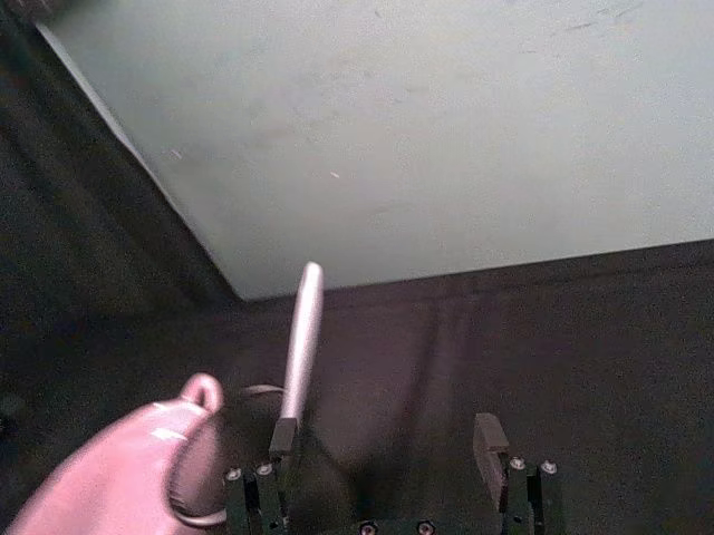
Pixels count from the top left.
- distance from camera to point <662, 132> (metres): 0.603
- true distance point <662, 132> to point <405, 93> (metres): 0.366
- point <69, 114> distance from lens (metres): 0.855
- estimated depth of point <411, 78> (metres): 0.667
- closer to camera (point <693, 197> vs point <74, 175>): point <693, 197>
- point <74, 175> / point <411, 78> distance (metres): 0.701
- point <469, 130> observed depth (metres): 0.688
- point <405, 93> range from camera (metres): 0.684
